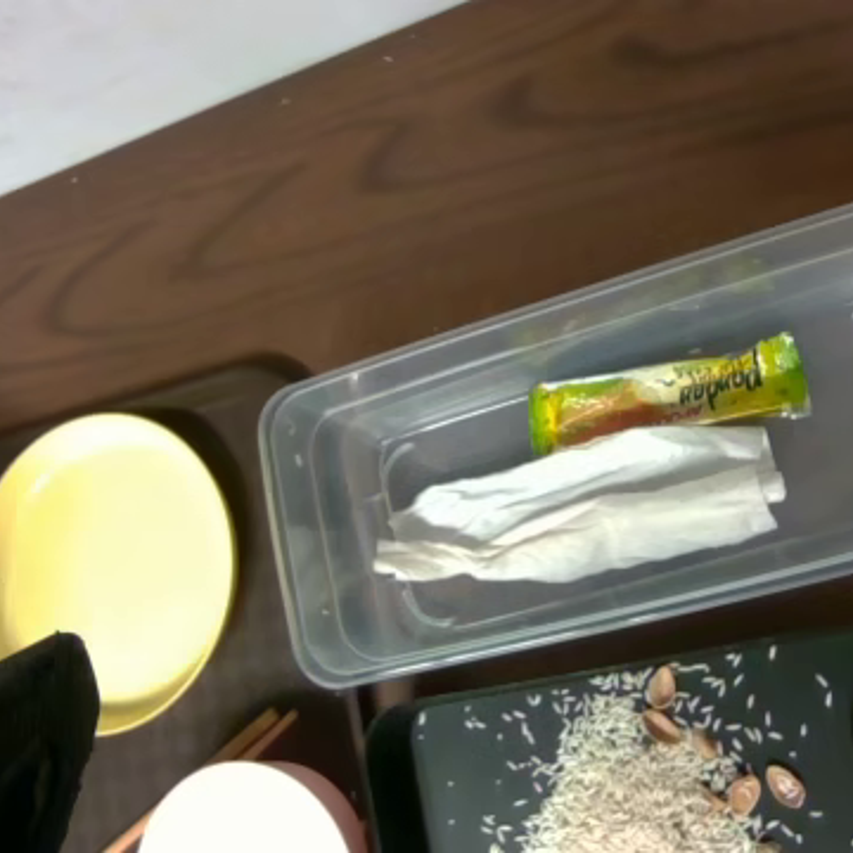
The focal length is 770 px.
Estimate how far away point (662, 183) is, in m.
0.417
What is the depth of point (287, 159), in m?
0.485
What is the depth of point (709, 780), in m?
0.360
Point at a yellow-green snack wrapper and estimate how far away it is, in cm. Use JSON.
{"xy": [738, 387], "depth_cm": 36.3}
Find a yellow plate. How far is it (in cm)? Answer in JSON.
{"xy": [105, 541], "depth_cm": 47.2}
